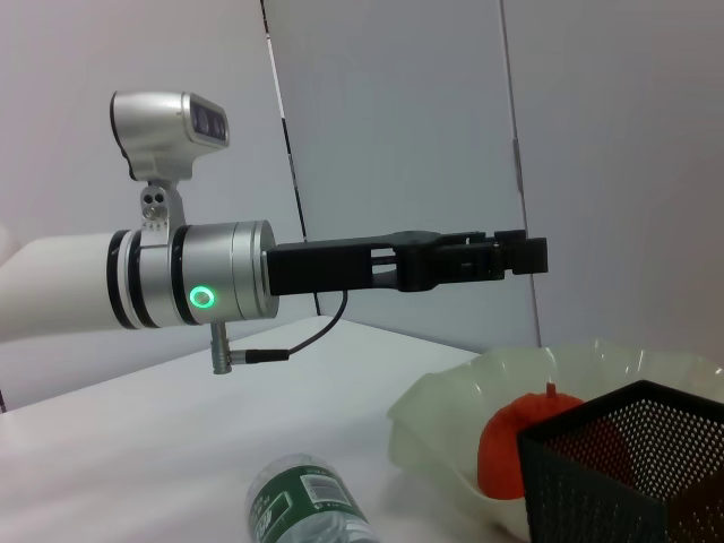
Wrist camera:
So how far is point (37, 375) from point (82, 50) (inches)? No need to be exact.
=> ~15 in
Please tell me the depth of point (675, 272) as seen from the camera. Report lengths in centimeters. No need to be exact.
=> ~50 cm
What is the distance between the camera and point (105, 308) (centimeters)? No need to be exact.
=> ~37 cm
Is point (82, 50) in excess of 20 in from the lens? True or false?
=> true
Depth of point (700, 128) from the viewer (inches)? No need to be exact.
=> ~18 in
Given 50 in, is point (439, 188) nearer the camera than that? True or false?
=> true
